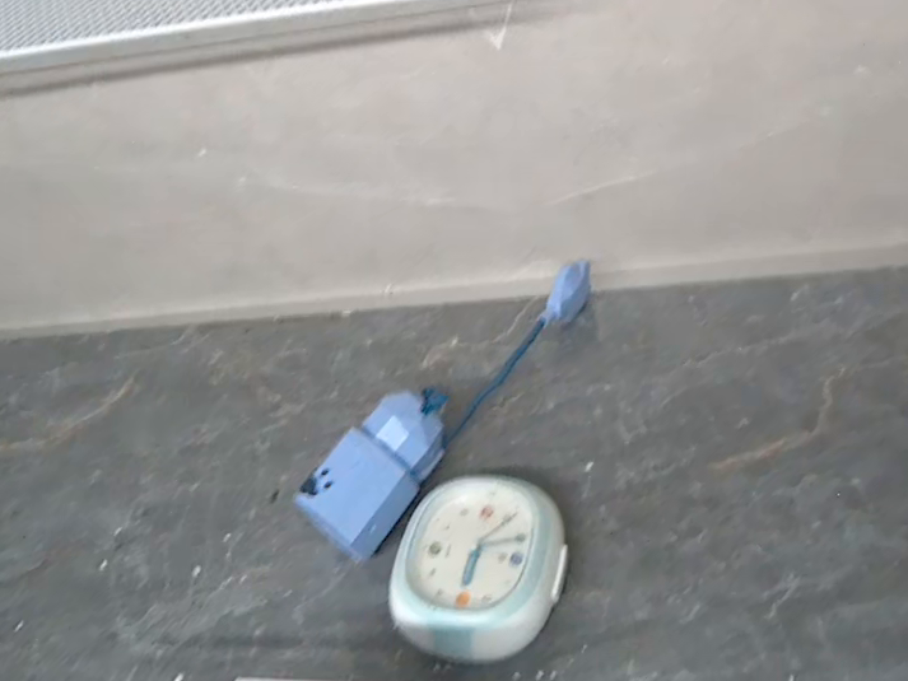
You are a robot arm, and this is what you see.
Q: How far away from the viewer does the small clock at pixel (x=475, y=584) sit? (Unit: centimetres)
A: 49.6 centimetres
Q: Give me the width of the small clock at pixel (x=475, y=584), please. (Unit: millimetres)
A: 100 millimetres
